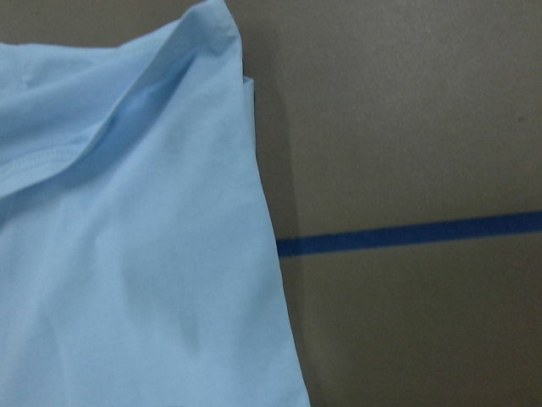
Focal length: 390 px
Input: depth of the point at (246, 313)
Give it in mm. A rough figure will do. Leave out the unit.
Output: 207
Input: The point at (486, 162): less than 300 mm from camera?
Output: yes
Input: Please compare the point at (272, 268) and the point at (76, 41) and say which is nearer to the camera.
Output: point at (272, 268)
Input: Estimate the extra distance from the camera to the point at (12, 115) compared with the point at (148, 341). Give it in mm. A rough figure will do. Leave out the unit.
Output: 53
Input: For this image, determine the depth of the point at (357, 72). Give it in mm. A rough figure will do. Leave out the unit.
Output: 217
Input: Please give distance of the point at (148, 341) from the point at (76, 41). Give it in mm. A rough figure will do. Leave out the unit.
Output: 203
